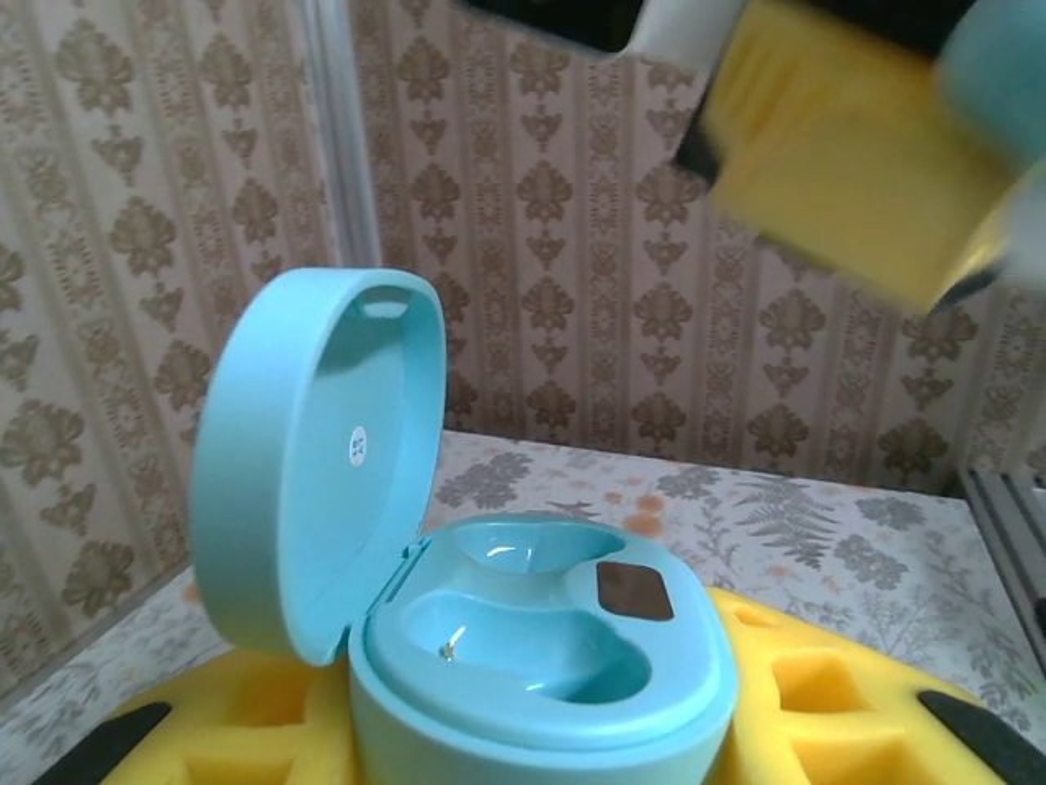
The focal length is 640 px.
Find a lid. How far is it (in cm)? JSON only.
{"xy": [321, 424], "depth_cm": 6.6}
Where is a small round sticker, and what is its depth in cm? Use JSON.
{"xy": [357, 445], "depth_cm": 7.6}
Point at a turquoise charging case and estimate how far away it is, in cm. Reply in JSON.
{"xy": [549, 650], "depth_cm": 6.7}
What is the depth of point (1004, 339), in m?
0.62
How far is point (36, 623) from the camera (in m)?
0.52
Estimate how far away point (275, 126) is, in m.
0.70
